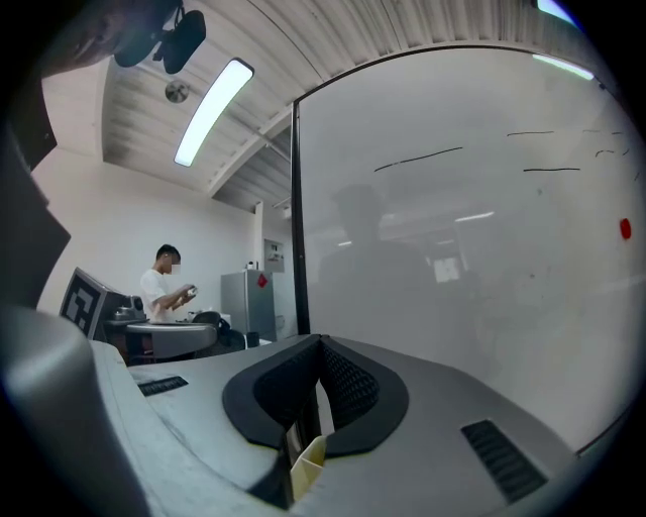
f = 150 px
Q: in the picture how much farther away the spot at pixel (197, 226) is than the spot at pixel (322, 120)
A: 1.86 metres
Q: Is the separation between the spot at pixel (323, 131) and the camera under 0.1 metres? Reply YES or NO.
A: NO
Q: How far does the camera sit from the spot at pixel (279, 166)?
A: 2.34 metres
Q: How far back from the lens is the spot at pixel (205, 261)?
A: 2.21 metres
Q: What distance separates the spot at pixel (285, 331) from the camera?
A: 2.96 metres
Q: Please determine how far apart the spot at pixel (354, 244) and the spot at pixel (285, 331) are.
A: 3.26 metres
